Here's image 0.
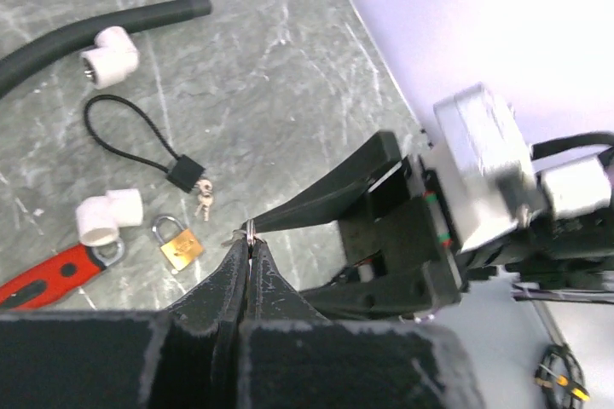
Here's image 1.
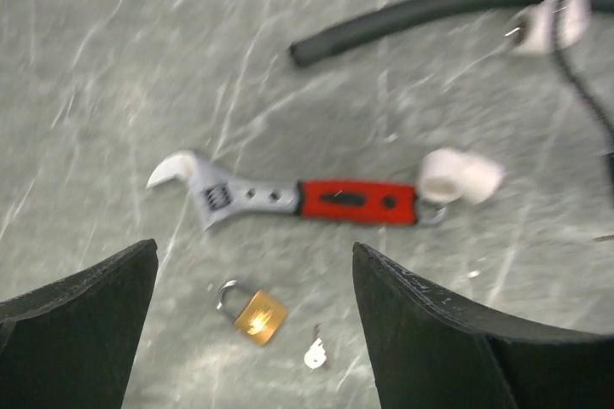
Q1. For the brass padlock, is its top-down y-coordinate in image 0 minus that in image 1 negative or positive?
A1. Negative.

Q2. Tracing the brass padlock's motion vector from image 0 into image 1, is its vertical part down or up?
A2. Down.

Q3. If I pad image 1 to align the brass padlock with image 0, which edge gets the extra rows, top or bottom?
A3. Bottom.

